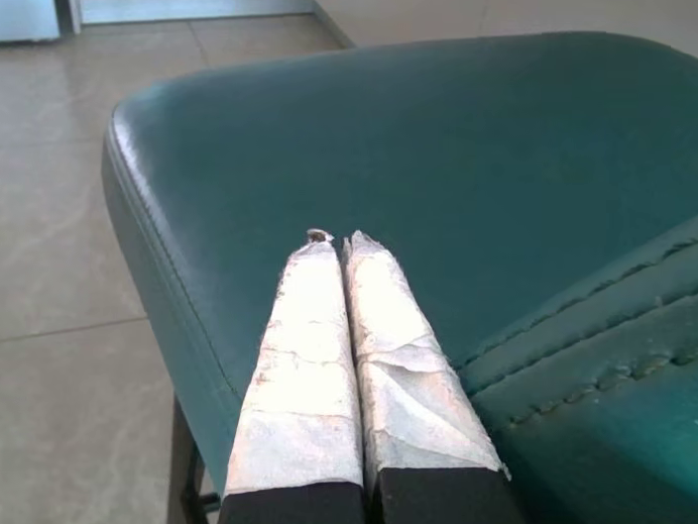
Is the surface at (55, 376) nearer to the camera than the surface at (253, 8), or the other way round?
the surface at (55, 376)
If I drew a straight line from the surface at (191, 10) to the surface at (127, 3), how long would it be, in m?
0.19 m
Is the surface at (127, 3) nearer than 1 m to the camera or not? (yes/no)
no
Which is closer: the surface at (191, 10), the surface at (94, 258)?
the surface at (94, 258)
